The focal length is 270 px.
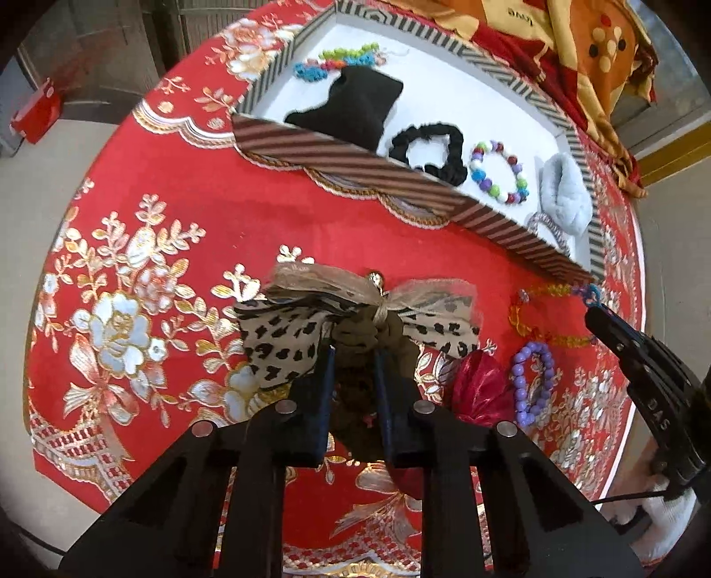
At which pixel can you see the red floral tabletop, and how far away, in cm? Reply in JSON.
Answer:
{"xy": [178, 231], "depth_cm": 13.6}

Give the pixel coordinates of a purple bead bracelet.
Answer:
[531, 383]

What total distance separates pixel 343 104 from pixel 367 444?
0.166 m

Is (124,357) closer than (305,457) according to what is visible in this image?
No

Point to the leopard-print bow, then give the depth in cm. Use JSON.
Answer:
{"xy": [285, 343], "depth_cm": 13.0}

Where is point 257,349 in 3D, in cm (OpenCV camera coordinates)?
(-4.7, 3.0, 13.1)

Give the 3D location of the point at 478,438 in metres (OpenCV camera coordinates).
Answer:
(0.038, 0.045, 0.068)

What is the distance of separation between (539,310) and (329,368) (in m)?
0.193

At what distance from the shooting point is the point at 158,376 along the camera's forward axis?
0.122m

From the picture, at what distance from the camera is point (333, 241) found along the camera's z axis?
15.8 cm

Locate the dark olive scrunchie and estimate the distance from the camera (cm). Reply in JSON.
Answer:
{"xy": [378, 334], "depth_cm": 11.4}

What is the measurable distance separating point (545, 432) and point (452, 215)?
21.2cm

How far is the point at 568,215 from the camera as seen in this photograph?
18.5 centimetres

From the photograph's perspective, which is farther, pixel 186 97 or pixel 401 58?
pixel 401 58

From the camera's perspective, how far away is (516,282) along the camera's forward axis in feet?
0.620

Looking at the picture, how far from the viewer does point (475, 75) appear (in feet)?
0.731

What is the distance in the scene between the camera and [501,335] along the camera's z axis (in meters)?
0.178

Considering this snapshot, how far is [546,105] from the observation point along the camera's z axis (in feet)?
0.707

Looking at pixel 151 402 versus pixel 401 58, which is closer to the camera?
pixel 151 402

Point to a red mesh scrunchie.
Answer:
(478,387)

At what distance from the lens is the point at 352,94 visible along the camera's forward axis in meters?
0.122

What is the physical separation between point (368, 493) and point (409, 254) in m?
0.156
